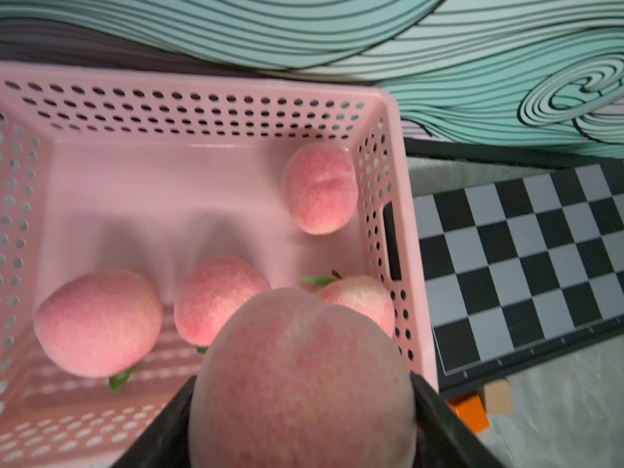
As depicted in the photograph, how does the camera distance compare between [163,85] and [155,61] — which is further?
[155,61]

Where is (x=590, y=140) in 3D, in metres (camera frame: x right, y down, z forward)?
(0.380, -0.120, 0.374)

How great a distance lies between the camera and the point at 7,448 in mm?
162

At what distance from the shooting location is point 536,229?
0.296 m

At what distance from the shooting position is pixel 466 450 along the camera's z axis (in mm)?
62

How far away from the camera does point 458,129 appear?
1.144 ft

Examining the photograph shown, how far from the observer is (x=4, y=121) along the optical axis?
0.664ft

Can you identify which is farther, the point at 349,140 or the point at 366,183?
the point at 349,140

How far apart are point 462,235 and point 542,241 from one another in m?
0.097

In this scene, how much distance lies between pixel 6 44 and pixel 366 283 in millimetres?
367

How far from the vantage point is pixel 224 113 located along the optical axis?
0.240m

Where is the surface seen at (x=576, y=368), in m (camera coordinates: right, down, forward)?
(0.311, 0.149, 0.318)

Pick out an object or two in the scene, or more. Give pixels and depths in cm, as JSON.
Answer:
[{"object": "pink basket", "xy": [178, 81], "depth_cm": 20.8}]

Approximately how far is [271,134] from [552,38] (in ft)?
0.871

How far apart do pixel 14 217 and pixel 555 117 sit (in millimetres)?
569

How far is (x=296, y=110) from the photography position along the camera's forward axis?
0.815 ft

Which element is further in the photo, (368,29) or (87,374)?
(368,29)

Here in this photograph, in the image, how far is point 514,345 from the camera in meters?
0.264
